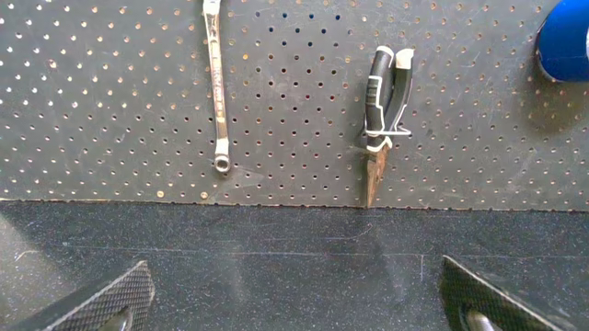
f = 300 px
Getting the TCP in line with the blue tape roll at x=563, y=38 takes 24.3 centimeters right and 5.8 centimeters up.
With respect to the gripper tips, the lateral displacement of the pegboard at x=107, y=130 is 21.5 centimeters left.
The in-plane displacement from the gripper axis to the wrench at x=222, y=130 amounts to 8.6 centimeters left and 3.4 centimeters down.
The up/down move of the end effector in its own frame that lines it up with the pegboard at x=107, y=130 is 3.7 centimeters down.
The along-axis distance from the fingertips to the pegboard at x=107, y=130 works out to 22.8 centimeters.
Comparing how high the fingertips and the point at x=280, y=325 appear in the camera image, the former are higher.
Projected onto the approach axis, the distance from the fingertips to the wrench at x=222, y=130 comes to 22.8 centimeters.
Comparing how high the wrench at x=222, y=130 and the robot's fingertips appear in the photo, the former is higher.
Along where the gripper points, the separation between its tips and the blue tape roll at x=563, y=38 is 24.9 centimeters.
